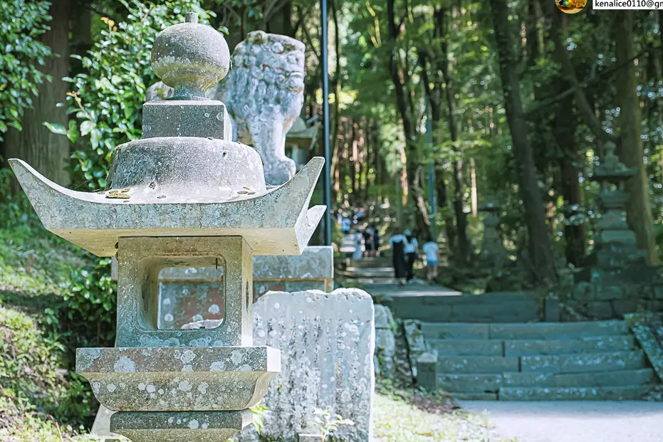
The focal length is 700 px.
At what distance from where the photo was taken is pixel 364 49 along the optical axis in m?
27.2

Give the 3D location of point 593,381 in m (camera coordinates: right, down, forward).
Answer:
(4.04, 2.47, 10.78)

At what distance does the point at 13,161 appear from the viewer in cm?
320

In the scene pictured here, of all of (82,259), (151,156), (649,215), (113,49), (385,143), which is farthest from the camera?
(385,143)

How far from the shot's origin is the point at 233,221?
3.23m

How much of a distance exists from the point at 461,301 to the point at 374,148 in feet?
100

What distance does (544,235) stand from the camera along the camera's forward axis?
1551 centimetres

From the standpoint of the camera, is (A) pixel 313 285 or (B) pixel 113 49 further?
(B) pixel 113 49

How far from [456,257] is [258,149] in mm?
18534

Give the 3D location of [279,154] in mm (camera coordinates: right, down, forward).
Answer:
(-482, -614, 6503)

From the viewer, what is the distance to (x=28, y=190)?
3240 millimetres

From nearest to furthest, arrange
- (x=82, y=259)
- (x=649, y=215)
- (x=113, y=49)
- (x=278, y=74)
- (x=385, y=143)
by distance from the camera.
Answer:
(x=278, y=74), (x=113, y=49), (x=82, y=259), (x=649, y=215), (x=385, y=143)

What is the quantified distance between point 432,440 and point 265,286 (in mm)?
2010

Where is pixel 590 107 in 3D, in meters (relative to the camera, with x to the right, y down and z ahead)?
(6.79, -2.99, 18.36)

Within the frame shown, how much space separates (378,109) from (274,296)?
25.2 metres

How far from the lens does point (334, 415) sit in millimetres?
5387

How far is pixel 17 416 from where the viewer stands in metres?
5.74

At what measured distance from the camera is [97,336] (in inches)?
280

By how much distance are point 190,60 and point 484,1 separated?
16557 mm

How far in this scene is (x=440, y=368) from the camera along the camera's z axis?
11.0 m

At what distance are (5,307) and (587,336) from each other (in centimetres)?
937

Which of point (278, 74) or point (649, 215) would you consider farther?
point (649, 215)

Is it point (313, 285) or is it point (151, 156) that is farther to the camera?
point (313, 285)
